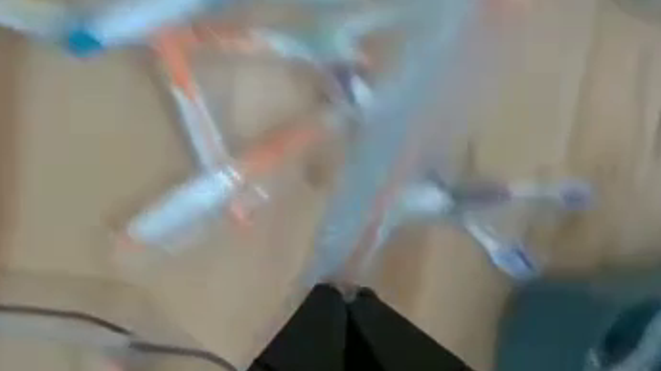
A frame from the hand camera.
The image puts the wrapped toothbrush at pixel column 386, row 129 at a depth of thirty-four centimetres.
In camera coordinates, point column 516, row 25 has a depth of thirty-seven centimetres.
Of point column 510, row 354 and point column 274, row 50, the lower depth value goes to point column 274, row 50.
In the real scene, the wrapped toothbrush at pixel column 386, row 129 and point column 85, row 27 are separated by sixteen centimetres, point to point.
From the camera's viewpoint, the closer of point column 89, row 136 and point column 479, row 255 is point column 89, row 136.
The direct distance between point column 516, row 25 and point column 89, row 136 works out to twenty-four centimetres.
